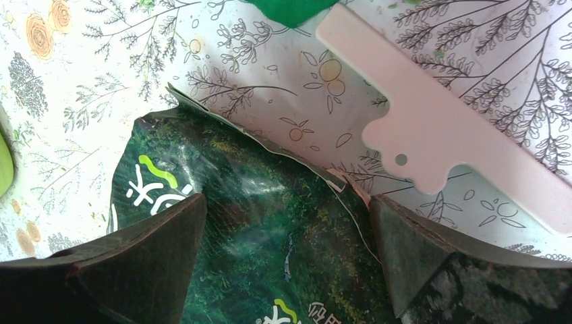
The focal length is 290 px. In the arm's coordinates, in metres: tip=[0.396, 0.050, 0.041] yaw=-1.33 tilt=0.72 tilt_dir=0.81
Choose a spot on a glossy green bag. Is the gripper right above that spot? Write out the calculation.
Glossy green bag: pixel (289, 268)
Spot straight below the gripper: (287, 201)
Error right in the picture ≈ 0.009 m
Error up in the picture ≈ -0.026 m
Picture right, in the arm's axes = (cos(yaw), sin(yaw)) = (cos(-1.33), sin(-1.33)) = (0.238, -0.971)
Picture up, in the arm's axes = (-sin(yaw), cos(yaw)) = (0.971, 0.238)
Move = error right × picture right + error up × picture up = 0.009 × (0.238, -0.971) + (-0.026) × (0.971, 0.238) = (-0.023, -0.015) m
New position = tip + move = (0.396, 0.050) + (-0.023, -0.015) = (0.373, 0.035) m
Distance to move = √((-0.023)² + (-0.015)²) = 0.027 m
Lined up (within 0.02 m)? 0.027 ≥ 0.02, so no
